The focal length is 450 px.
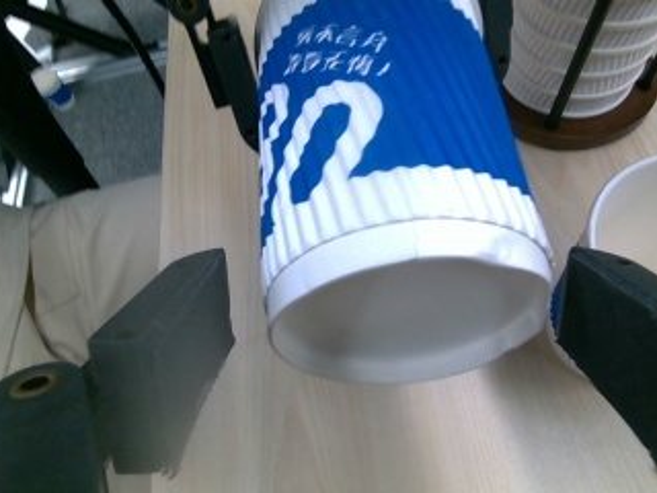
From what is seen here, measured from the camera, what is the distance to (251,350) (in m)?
0.24

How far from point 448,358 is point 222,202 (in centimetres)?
20.1

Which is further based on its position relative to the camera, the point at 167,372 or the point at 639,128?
the point at 639,128

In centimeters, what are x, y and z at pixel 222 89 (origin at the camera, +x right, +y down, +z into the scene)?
(-3.1, -4.7, 13.5)

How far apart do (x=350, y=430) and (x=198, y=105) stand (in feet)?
0.79

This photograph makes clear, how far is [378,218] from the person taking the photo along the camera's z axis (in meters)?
0.08

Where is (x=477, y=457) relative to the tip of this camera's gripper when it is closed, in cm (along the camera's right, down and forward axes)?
(5.3, 9.0, 8.8)

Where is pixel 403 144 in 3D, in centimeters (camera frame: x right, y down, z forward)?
(1.5, -2.0, 8.7)

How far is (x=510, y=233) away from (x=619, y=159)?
220 mm

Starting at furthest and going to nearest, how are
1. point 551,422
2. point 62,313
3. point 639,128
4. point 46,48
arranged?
point 46,48 → point 62,313 → point 639,128 → point 551,422

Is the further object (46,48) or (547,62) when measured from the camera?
(46,48)

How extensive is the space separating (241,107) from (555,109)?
0.19 metres

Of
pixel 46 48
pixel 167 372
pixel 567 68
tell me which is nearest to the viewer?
pixel 167 372

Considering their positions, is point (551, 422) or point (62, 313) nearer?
point (551, 422)

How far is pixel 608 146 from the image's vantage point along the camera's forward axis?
255 millimetres

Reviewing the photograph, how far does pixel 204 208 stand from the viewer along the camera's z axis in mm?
281

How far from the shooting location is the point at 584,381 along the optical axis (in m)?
0.20

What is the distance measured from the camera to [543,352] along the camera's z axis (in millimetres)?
213

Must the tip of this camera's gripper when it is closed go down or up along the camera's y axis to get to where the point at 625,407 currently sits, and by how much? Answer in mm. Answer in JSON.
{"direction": "down", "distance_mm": 22}

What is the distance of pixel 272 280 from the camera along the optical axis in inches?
3.73

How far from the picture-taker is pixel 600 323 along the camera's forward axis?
8.0 centimetres

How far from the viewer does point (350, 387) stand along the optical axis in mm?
221

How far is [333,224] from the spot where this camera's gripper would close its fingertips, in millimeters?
32

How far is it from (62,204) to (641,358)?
1.440ft

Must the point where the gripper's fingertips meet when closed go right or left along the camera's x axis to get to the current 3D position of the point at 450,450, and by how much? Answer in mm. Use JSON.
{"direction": "right", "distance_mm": 41}

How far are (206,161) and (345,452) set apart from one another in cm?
19.7

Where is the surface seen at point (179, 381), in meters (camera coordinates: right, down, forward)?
(-0.024, 0.022, 0.074)
